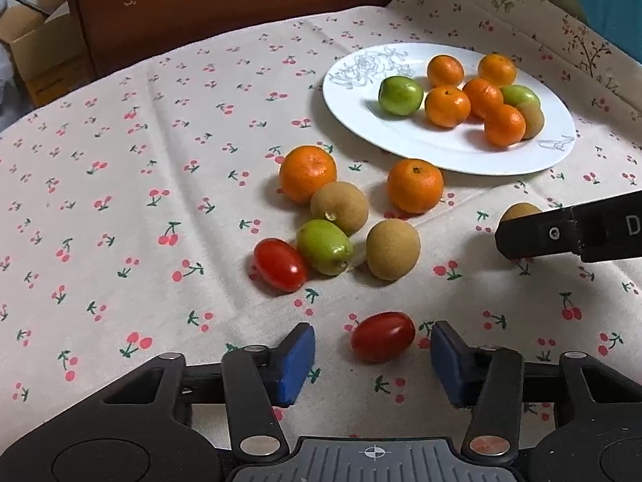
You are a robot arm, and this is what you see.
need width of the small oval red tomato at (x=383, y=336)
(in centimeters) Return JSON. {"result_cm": 2.8}
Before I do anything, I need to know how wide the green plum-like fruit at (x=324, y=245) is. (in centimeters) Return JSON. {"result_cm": 2.9}
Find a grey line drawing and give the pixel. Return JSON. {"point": [373, 68]}
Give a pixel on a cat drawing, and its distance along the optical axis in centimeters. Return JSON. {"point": null, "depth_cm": null}
